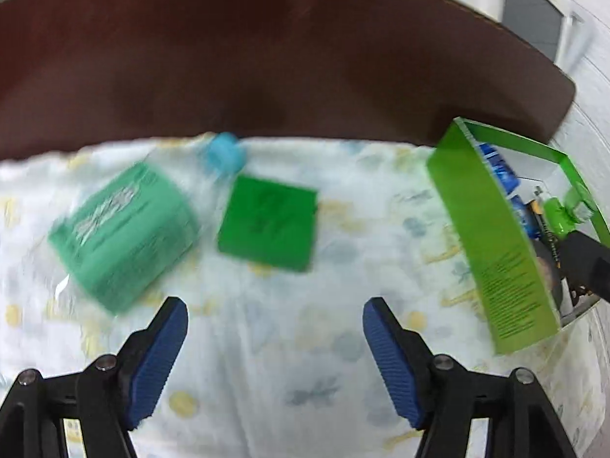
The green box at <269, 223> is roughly 0.058 meters across.
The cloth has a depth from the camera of 0.137 meters.
